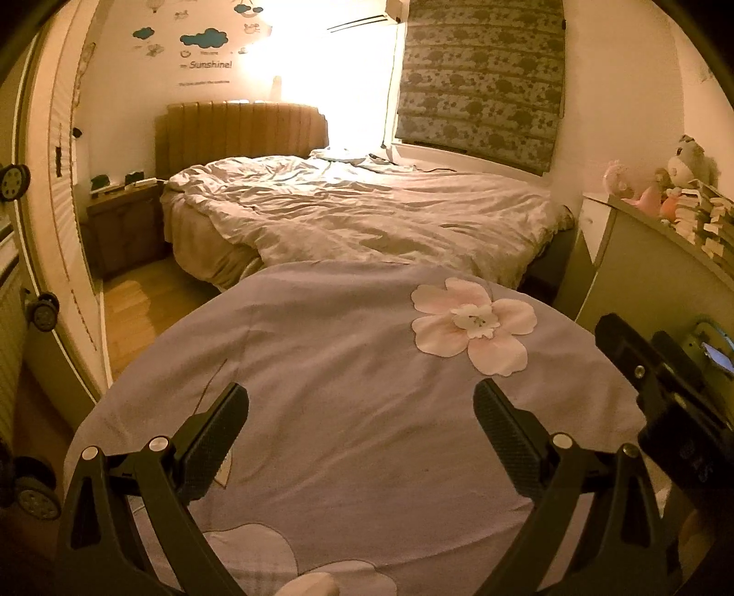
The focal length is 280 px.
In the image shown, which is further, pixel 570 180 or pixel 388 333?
pixel 570 180

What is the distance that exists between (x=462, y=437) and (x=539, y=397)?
8.8 cm

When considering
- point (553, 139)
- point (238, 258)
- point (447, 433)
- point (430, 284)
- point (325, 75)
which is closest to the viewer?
point (447, 433)

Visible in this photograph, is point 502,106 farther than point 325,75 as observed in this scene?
No

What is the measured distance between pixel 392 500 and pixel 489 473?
6.8 centimetres

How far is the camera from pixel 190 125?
143.0 centimetres

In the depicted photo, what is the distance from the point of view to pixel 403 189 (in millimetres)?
1560

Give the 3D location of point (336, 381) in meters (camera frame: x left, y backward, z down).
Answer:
(0.019, -0.212, 0.057)

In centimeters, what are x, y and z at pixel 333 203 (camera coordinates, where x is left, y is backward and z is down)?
(10.6, -104.5, -40.2)

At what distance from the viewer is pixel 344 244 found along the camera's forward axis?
0.619 meters

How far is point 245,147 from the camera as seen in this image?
1.849 metres

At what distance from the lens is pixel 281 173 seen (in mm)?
1810

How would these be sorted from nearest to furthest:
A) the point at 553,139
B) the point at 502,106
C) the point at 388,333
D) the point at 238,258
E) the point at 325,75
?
the point at 388,333 < the point at 238,258 < the point at 553,139 < the point at 502,106 < the point at 325,75

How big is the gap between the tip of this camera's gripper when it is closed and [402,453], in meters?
0.074

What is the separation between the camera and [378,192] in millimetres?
1458

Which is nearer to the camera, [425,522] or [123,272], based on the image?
[425,522]

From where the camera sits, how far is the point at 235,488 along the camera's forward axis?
12.8 cm

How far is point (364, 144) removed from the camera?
2.145m

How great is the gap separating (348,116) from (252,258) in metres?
2.153

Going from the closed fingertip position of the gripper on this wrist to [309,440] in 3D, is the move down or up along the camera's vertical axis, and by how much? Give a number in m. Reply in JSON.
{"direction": "down", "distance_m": 0.052}

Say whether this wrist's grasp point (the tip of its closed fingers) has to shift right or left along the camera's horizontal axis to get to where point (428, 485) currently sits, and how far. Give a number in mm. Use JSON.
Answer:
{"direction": "right", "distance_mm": 42}

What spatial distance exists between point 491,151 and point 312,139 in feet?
5.257

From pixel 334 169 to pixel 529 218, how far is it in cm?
141.9

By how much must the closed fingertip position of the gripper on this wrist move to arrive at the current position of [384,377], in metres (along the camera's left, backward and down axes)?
(-0.019, -0.089, 0.022)

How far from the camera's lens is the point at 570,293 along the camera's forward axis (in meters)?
1.089

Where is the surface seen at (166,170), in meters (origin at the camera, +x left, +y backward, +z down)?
(1.367, -1.465, -0.959)

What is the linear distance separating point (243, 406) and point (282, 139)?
2533 mm
